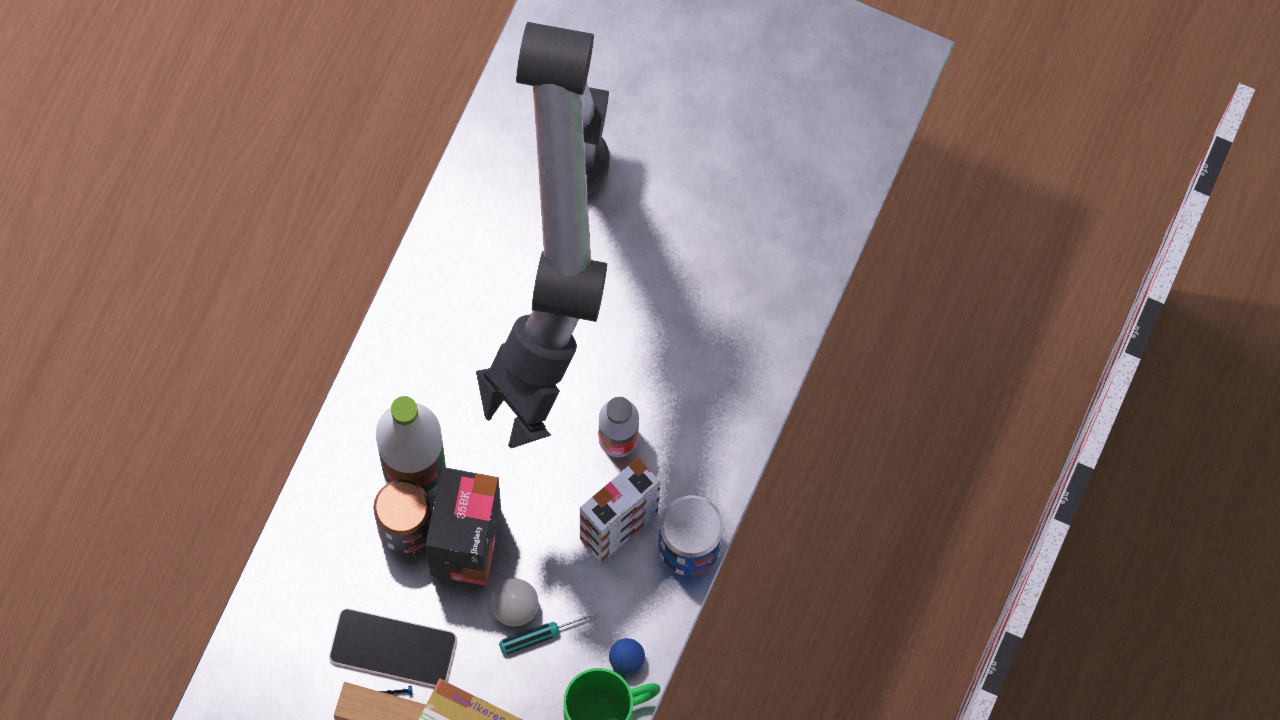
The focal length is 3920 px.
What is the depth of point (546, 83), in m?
4.11
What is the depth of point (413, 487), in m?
4.56
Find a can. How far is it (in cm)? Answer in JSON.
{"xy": [402, 517], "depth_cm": 455.2}
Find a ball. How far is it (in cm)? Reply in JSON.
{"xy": [627, 656], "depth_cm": 459.4}
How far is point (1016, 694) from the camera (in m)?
5.28
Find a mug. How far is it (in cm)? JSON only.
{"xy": [604, 696], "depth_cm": 462.0}
